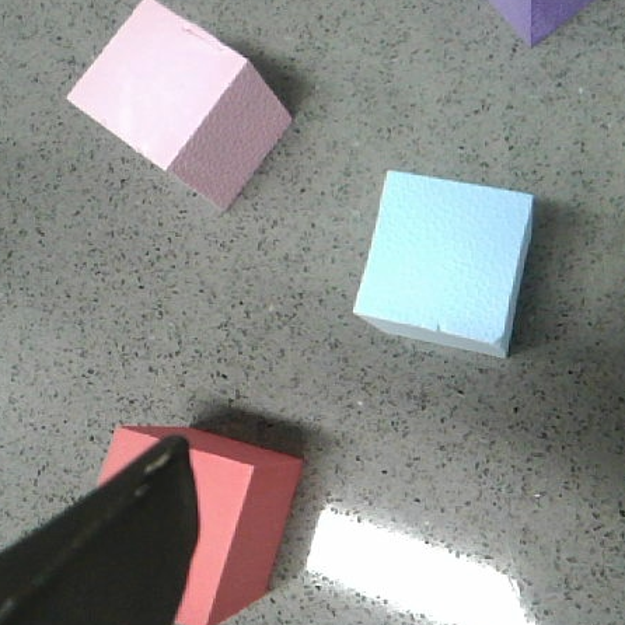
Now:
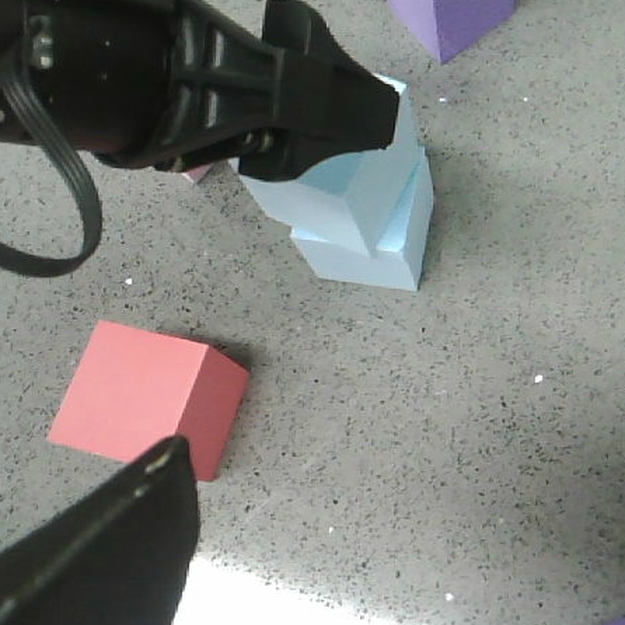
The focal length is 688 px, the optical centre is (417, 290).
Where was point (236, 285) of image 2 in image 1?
[281, 345]
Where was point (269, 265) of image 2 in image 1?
[321, 320]
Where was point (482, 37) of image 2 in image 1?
[585, 7]
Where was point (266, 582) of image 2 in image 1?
out of view
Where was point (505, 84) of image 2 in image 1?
[615, 75]
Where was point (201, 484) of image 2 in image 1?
[252, 597]
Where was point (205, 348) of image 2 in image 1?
[251, 470]
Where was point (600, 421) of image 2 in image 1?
out of view
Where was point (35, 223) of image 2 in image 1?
[35, 260]
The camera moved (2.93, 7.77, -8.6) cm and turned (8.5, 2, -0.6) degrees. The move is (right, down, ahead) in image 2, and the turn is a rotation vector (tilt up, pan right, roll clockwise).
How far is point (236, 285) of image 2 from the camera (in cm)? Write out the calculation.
Same point in image 1: (281, 345)
Lens distortion: small
Without the rotation = (281, 345) rotated by (-8.5, -2, 0.6) degrees = (251, 449)
Disparity in y = 449 − 285 = 164 px
Pixels from centre = 449 − 290 = 159 px
Depth = (focal length × move down − pixels from centre × move ahead) / disparity = (688 × 7.77 − 159 × (-8.6)) / 164 = (5345.76 − (-1367.4)) / 164 = 6713.16 / 164 = 40.9 cm
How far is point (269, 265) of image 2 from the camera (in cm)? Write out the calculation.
Same point in image 1: (321, 320)
Lens distortion: small
Without the rotation = (321, 320) rotated by (-8.5, -2, 0.6) degrees = (294, 423)
Disparity in y = 423 − 265 = 158 px
Pixels from centre = 423 − 290 = 133 px
Depth = (focal length × move down − pixels from centre × move ahead) / disparity = (688 × 7.77 − 133 × (-8.6)) / 158 = (5345.76 − (-1143.8)) / 158 = 6489.56 / 158 = 41.1 cm
